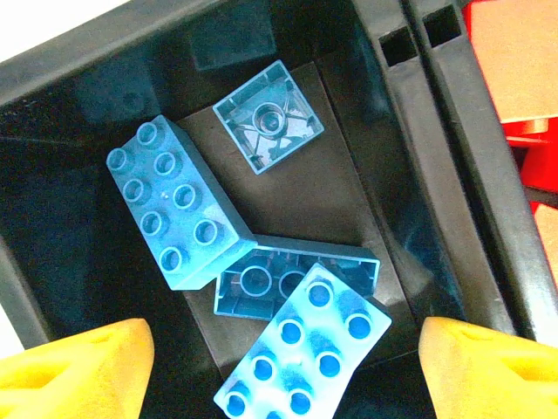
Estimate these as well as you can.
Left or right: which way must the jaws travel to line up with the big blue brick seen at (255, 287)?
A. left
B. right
A. left

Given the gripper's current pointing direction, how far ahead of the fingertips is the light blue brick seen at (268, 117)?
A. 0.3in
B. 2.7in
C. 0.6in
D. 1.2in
B. 2.7in

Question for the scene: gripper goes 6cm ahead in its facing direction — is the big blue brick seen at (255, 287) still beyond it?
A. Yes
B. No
B. No

